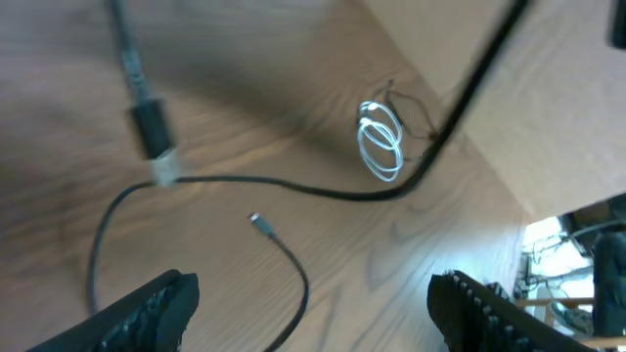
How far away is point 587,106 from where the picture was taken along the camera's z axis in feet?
2.177

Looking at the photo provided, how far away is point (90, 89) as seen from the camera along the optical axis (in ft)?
1.071

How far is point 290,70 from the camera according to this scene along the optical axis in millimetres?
535

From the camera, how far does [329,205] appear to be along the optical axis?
44.5 centimetres

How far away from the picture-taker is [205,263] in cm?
31.4

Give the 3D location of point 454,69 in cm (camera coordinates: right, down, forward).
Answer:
(34.9, -26.8, 79.4)

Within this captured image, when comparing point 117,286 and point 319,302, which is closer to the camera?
point 117,286

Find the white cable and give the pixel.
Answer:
(380, 146)

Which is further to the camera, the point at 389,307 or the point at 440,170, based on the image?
the point at 440,170

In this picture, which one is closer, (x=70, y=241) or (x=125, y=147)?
(x=70, y=241)

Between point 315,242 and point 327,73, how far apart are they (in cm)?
33.7

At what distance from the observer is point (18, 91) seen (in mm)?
288

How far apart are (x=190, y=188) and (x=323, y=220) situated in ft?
0.574

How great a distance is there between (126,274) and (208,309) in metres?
0.079

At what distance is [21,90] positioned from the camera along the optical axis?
0.289m

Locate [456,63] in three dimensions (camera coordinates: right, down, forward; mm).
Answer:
(349, -281, 783)

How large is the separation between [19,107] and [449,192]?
0.664 metres

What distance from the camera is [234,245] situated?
0.339m
